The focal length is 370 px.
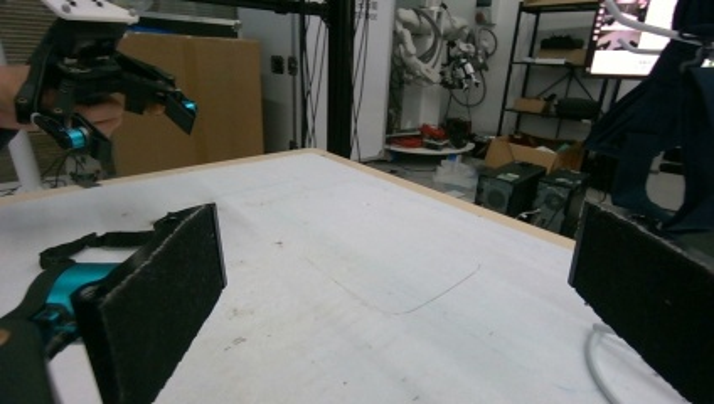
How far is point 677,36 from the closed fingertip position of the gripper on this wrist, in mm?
181

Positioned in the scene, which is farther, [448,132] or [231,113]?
[448,132]

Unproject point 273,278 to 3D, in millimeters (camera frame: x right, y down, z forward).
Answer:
(-77, 71, 335)

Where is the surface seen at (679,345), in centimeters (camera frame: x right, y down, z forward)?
(5.7, 2.6, 6.4)

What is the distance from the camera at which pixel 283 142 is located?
241.7 cm

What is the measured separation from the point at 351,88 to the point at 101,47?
121.1cm

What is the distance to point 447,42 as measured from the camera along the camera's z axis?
3.050 meters

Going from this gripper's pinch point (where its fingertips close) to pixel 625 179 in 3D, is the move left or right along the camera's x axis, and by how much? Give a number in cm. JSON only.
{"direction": "right", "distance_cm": 14.3}

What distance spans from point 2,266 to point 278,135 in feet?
7.110

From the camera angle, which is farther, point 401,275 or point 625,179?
point 401,275

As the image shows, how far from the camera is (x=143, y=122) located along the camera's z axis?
171.3 centimetres

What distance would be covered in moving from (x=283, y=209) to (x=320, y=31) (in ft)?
4.119

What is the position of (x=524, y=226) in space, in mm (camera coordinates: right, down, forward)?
(223, 34, 488)

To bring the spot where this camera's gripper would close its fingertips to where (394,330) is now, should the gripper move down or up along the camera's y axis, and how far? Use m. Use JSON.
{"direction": "down", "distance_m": 0.092}

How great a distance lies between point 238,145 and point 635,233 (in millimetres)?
2110

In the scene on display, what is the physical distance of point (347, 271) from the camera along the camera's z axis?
350 millimetres

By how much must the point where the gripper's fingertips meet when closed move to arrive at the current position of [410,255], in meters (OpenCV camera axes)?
(0.046, 0.050, 0.271)

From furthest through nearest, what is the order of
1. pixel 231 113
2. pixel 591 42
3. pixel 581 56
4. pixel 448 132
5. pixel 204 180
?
1. pixel 448 132
2. pixel 581 56
3. pixel 231 113
4. pixel 591 42
5. pixel 204 180

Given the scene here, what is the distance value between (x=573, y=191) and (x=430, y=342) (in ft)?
5.318

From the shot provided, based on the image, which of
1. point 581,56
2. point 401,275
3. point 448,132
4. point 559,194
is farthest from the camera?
point 448,132

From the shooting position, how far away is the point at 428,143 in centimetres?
302.6

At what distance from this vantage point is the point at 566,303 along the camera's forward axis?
316 mm

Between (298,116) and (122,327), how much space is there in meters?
2.248

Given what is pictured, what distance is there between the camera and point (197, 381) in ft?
0.750

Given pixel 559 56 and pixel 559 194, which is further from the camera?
pixel 559 56

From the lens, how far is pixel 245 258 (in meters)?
0.366

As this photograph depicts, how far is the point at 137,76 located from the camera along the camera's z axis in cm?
36.1
